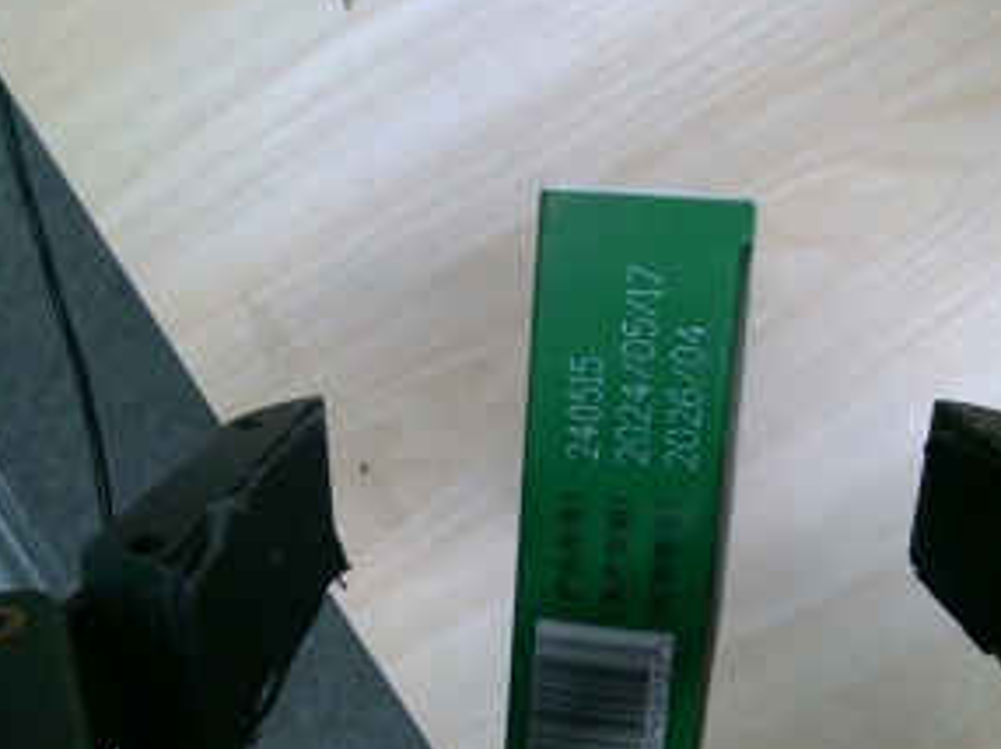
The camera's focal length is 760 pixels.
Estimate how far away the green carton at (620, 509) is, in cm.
10.2
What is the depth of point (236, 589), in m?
0.074
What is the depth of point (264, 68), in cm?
23.6
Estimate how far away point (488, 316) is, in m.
0.242
